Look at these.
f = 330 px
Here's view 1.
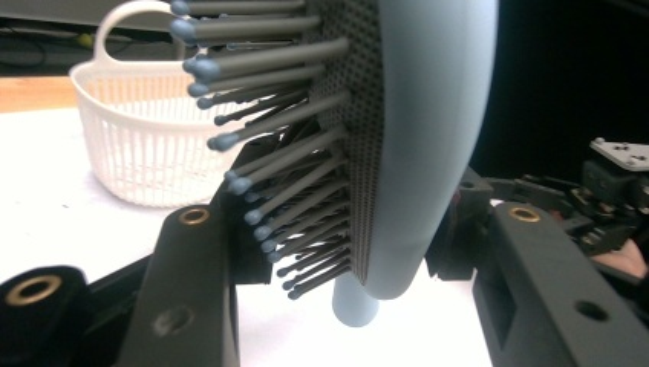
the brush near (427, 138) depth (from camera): 2.2in.
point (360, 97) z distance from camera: 2.4in.
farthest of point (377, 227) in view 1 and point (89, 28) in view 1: Point (89, 28) in view 1.
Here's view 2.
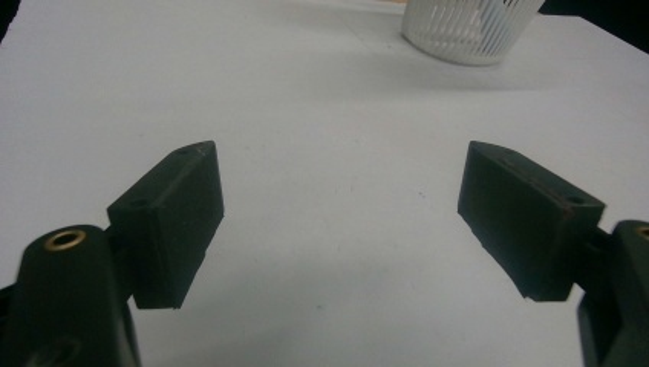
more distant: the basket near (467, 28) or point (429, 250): The basket near (467, 28).
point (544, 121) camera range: 11.7in.
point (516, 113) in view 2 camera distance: 11.6in.
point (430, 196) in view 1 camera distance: 2.6in.
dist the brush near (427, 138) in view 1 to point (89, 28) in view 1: 74.9in.
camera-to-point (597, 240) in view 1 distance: 11.5in.
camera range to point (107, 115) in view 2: 7.4in.
